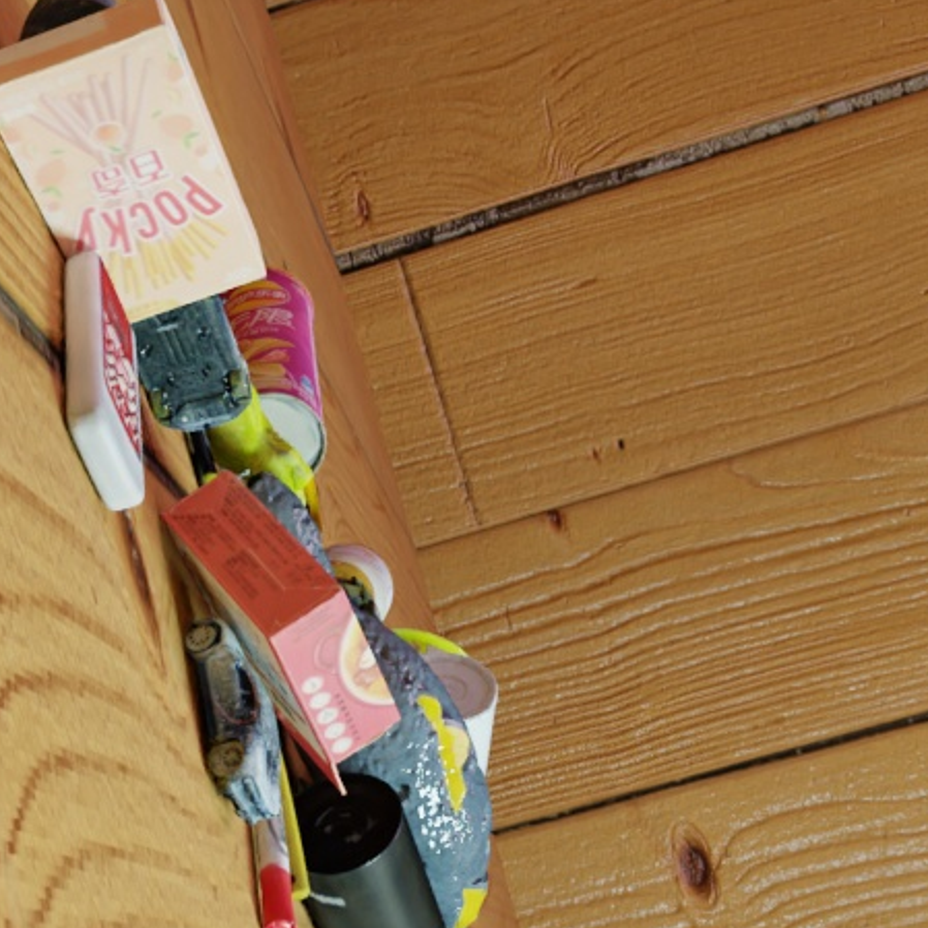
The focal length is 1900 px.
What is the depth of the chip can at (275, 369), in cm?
124.3
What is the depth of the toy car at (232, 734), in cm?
88.8
